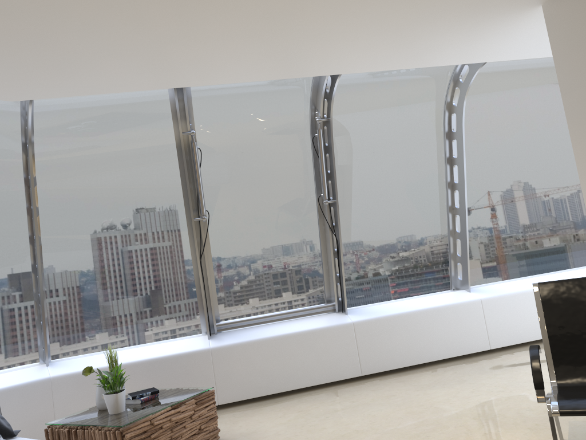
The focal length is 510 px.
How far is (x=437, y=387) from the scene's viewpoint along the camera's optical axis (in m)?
4.74

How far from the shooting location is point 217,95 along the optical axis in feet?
16.8

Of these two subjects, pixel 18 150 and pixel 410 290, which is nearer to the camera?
pixel 18 150

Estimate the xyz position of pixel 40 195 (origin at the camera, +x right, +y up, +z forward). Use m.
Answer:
(-2.55, 0.25, 5.12)

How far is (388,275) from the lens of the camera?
20.0ft

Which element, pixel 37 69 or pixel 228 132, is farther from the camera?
pixel 228 132

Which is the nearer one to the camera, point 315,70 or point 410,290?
point 315,70

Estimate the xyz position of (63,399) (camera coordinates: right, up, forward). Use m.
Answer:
(-2.22, -1.73, 4.89)

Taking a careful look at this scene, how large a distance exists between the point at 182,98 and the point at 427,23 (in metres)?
2.45

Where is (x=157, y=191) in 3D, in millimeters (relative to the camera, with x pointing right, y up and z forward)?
(-1436, 299, 5362)

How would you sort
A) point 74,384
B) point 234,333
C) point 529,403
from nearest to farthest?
point 529,403 < point 74,384 < point 234,333

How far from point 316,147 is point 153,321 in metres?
2.62

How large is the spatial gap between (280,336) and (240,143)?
210cm

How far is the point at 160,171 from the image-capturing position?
17.5 feet

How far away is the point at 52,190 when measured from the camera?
202 inches

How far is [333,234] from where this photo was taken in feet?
18.9

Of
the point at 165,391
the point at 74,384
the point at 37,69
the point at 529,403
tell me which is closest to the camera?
the point at 37,69

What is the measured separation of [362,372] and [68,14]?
4.30m

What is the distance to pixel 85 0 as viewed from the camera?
2784mm

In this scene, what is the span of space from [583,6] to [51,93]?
3882 millimetres

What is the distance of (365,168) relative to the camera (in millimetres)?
5821

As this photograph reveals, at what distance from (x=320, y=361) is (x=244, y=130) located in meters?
2.59

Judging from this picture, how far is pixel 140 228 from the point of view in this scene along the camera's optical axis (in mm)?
5383
